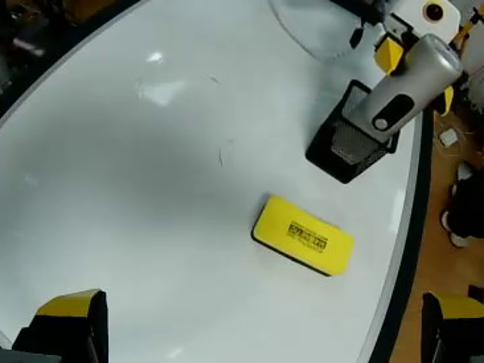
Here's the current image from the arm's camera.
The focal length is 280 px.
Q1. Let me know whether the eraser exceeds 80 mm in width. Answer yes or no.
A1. no

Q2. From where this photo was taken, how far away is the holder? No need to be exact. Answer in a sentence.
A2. Along the camera's viewing axis, the holder is 296 mm out.

